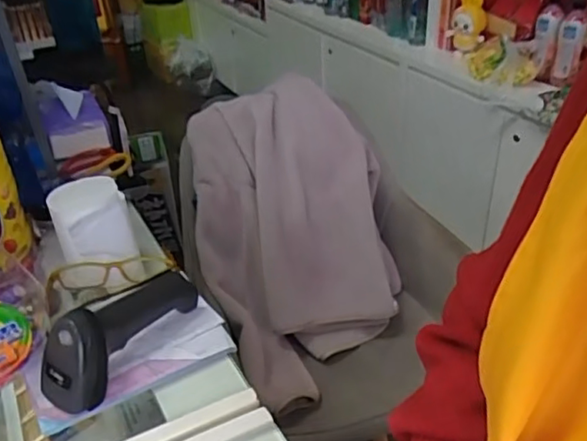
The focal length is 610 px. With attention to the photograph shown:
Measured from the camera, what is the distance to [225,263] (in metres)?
1.141

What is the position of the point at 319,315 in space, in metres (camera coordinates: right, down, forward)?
(0.050, 0.184, 1.165)

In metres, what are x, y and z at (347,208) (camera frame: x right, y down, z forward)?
(0.106, -0.021, 1.219)

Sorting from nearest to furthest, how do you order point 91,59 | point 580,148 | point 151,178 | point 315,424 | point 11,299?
point 580,148 → point 11,299 → point 315,424 → point 91,59 → point 151,178

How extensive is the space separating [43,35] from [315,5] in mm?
1287

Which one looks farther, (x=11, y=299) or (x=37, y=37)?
(x=37, y=37)

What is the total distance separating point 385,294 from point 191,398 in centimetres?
70.2

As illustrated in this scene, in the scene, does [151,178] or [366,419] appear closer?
[366,419]

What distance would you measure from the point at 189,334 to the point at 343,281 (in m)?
0.622

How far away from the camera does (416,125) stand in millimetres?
1597

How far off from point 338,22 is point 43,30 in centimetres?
121.4

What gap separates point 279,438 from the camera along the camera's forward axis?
0.498m

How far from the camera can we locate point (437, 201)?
1527 mm

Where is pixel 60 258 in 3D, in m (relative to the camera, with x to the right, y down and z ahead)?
(-0.262, 0.043, 0.672)

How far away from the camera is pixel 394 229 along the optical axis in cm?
124.3

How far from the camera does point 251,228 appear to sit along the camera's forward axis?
3.864ft

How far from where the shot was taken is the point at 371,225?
122.6 centimetres

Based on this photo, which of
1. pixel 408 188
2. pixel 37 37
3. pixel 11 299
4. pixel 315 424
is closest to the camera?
pixel 11 299

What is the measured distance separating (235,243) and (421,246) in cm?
37.7

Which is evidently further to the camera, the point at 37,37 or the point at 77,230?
the point at 37,37

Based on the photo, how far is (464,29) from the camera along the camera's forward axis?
165.4cm

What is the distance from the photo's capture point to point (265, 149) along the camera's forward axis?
1.218 metres

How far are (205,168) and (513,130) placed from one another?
782 mm
